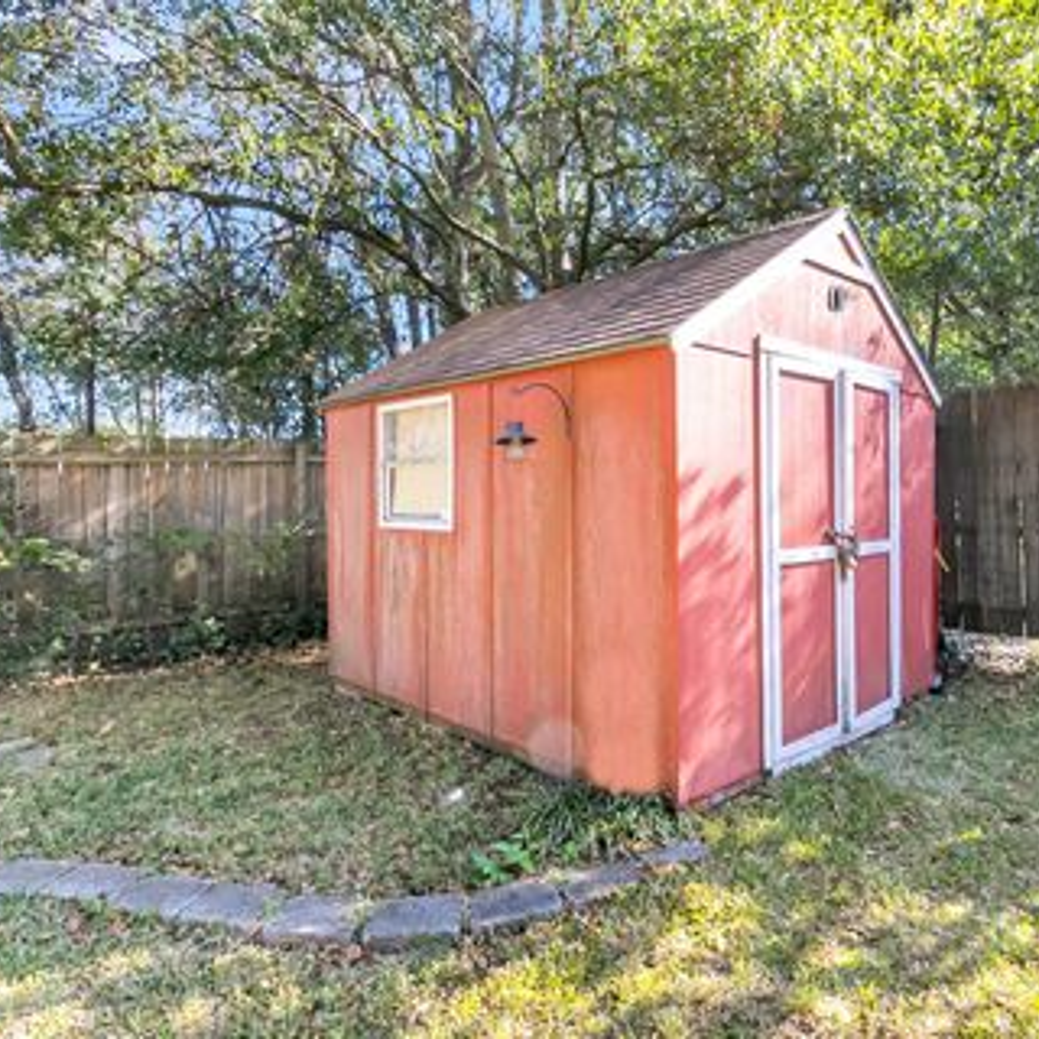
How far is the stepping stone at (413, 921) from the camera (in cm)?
268.8
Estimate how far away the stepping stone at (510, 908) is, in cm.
280.5
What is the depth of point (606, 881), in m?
2.961
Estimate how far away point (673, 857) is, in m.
3.145
